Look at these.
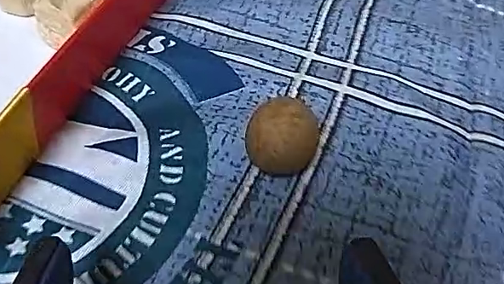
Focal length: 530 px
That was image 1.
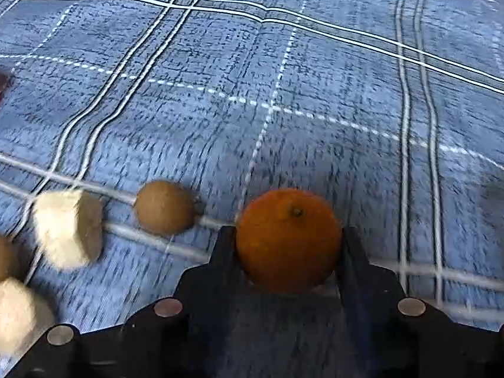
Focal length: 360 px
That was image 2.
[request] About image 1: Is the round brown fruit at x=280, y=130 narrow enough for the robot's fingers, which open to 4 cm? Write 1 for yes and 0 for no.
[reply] 1
